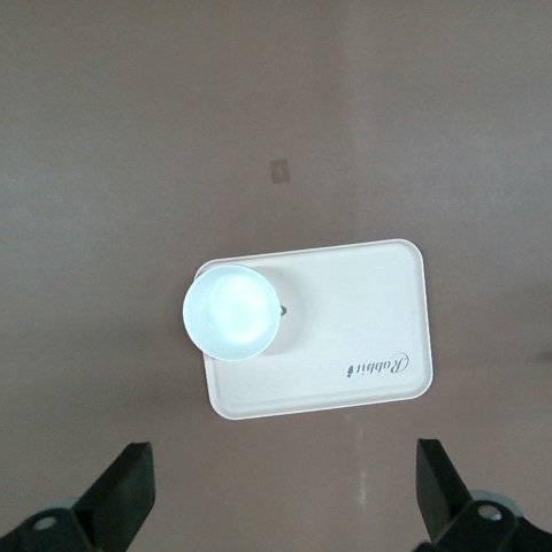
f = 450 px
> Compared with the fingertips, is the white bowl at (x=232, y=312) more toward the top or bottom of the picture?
Top
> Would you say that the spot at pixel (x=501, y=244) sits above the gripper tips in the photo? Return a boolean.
True
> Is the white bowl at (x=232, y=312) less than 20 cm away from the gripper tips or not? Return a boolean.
False
